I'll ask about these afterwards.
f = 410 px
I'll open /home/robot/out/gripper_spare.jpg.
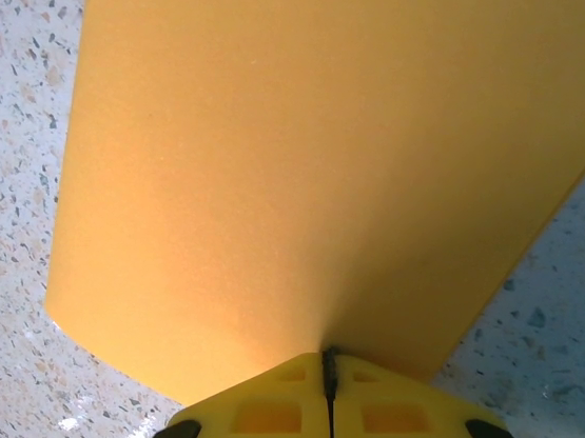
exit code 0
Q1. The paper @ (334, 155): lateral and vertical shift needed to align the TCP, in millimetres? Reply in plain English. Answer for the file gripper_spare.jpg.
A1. 0 mm to the right and 50 mm up, roughly.

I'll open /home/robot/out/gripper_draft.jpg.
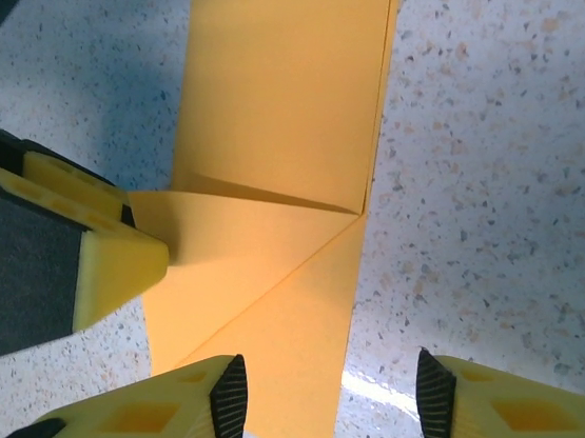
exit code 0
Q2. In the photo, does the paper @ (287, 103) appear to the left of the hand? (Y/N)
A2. Y.

